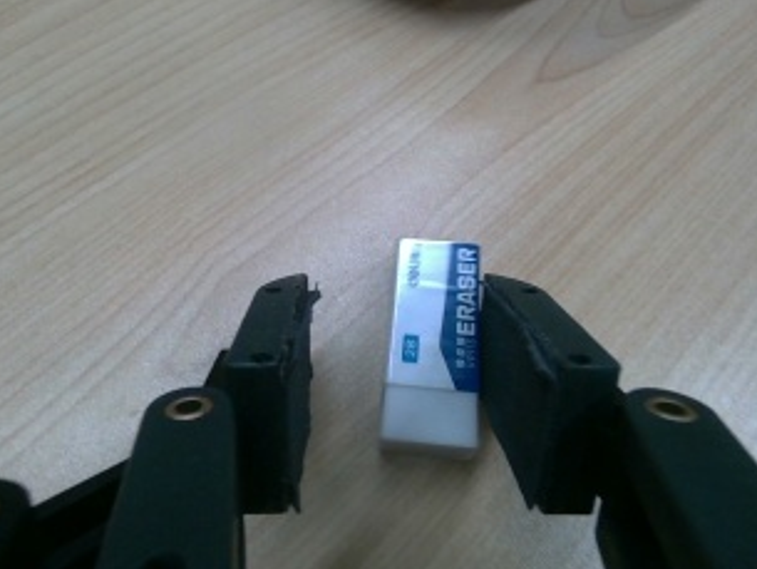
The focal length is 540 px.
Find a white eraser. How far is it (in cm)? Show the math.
Position in the image: (428, 423)
Edge pixels: (429, 242), (429, 450)
Apparent size = 450 − 242 = 208 px
True size ≈ 3.8 cm
Depth = focal length × true size ÷ apparent size = 540 × 3.8 ÷ 208 = 9.9 cm
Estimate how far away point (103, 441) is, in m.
0.10
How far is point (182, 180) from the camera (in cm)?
13.7
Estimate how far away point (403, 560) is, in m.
0.10
